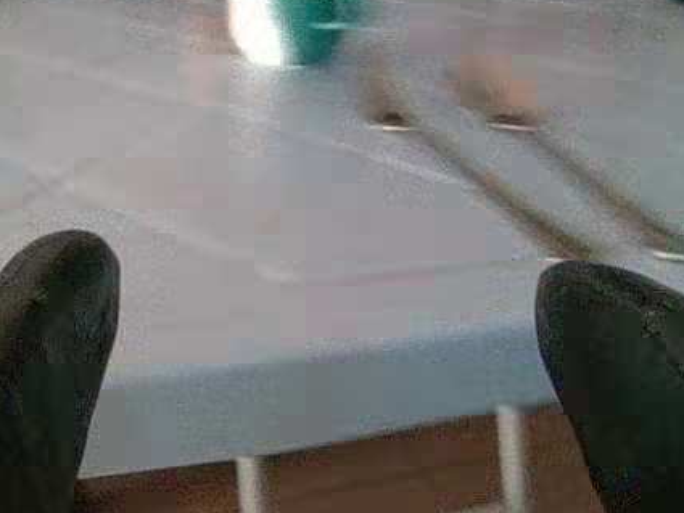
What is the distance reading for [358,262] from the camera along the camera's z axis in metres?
0.25

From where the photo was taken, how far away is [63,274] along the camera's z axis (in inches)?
3.26

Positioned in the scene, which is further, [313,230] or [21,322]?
[313,230]

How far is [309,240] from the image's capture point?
257mm

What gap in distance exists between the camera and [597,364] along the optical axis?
89 mm

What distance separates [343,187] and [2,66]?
0.28m

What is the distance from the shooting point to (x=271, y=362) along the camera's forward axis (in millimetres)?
199

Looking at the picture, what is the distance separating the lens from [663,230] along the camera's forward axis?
0.926 feet

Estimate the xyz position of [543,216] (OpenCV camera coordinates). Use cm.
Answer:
(8.4, -1.7, 28.3)

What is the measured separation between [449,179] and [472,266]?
69mm

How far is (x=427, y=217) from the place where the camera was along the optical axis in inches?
10.89

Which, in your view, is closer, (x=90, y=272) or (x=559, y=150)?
(x=90, y=272)

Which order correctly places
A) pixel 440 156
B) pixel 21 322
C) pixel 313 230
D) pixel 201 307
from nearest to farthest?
pixel 21 322, pixel 201 307, pixel 313 230, pixel 440 156

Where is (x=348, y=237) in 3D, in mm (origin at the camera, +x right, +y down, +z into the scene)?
(2, -8, 261)

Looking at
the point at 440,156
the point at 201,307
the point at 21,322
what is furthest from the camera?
the point at 440,156

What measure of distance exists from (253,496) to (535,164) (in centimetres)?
57.4

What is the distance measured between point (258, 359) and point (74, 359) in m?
0.12

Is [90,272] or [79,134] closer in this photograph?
[90,272]

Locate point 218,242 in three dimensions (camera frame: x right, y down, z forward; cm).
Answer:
(-4.8, -0.6, 25.1)

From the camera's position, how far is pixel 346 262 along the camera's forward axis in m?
0.25

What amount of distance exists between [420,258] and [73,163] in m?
0.17

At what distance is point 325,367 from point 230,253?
6.8 cm

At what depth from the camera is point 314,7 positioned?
1.237 feet
